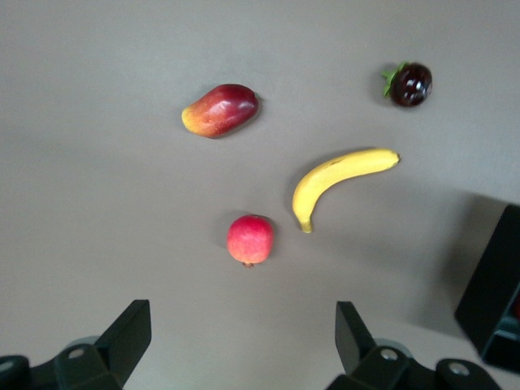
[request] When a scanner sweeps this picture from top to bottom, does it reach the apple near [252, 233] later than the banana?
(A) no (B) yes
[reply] B
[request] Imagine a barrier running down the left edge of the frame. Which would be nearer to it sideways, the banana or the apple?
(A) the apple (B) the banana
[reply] A
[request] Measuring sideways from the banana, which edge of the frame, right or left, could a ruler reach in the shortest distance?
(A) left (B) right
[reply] B
